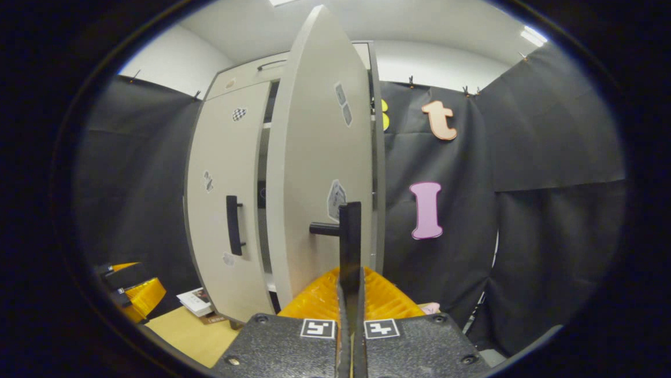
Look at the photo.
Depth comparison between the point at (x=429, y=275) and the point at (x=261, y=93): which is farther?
the point at (x=429, y=275)
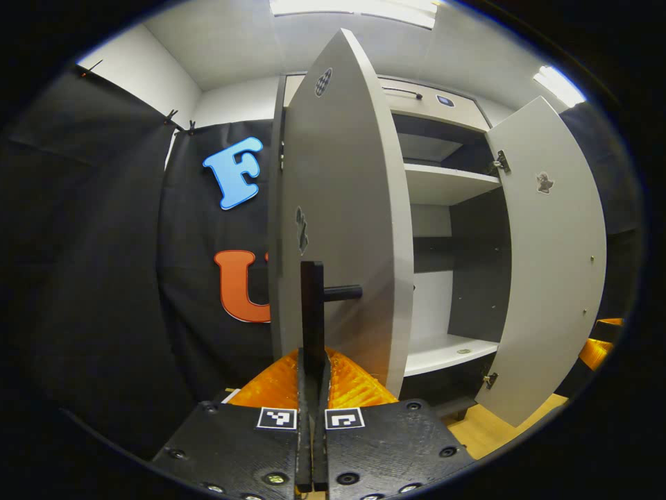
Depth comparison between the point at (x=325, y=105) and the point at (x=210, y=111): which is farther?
the point at (x=210, y=111)
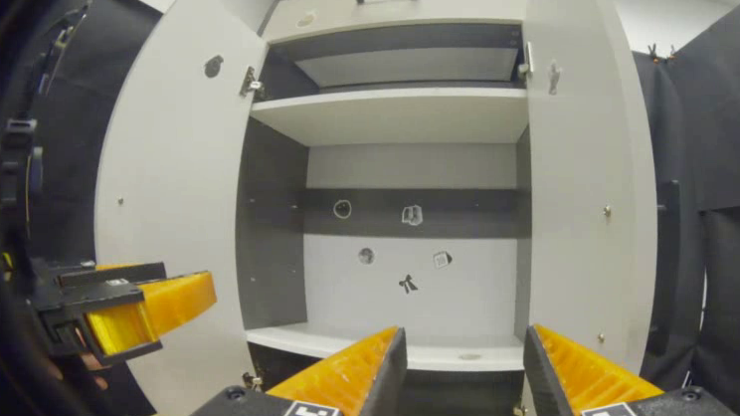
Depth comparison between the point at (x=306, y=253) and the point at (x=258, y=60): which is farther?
the point at (x=306, y=253)
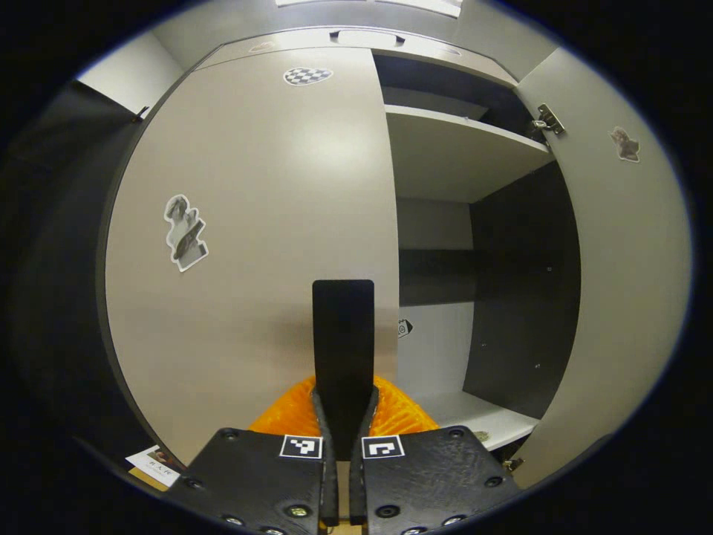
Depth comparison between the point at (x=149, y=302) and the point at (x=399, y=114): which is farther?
the point at (x=399, y=114)
